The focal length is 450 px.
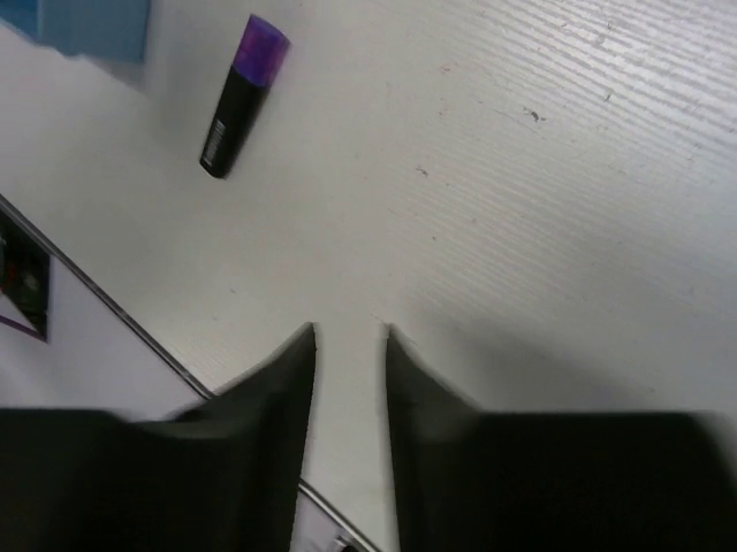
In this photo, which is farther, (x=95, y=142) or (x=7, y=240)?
(x=7, y=240)

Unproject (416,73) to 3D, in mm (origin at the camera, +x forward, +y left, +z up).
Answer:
(234, -25, 109)

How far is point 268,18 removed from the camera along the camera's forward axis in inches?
10.78

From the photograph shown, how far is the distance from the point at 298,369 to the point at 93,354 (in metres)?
0.466

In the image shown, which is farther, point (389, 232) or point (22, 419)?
point (389, 232)

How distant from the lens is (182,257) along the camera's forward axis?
0.366m

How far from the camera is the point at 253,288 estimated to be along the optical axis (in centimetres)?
33.0

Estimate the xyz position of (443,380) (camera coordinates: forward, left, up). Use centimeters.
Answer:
(26.4, -4.4, -5.7)

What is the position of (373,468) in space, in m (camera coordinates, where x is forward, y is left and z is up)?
(0.308, -0.003, -0.127)

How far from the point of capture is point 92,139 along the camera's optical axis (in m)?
0.398

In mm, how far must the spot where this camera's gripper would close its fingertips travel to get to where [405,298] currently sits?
120

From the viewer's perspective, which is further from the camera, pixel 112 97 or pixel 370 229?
pixel 112 97

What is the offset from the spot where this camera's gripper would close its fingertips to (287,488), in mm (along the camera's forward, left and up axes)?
(-55, 11, -26)

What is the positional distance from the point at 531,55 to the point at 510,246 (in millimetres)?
89

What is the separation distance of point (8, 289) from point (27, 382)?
0.428ft

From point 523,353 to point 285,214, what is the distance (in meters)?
0.172

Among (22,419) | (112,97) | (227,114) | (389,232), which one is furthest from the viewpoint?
(112,97)

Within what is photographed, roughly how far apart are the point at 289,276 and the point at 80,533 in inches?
11.03

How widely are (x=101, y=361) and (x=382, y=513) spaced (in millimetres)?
340

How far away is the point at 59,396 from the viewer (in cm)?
54.6

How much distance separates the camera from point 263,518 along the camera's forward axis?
72 mm

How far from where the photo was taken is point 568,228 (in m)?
0.212

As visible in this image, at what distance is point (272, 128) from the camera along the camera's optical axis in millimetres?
290

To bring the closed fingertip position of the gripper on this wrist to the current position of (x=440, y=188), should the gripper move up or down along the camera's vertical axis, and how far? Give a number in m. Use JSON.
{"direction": "up", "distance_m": 0.067}

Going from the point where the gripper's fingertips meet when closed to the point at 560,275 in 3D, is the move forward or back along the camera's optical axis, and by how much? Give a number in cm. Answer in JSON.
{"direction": "forward", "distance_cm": 6.9}

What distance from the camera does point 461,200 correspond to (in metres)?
0.236

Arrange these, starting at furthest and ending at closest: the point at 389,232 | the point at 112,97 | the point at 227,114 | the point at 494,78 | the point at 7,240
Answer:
the point at 7,240
the point at 112,97
the point at 227,114
the point at 389,232
the point at 494,78
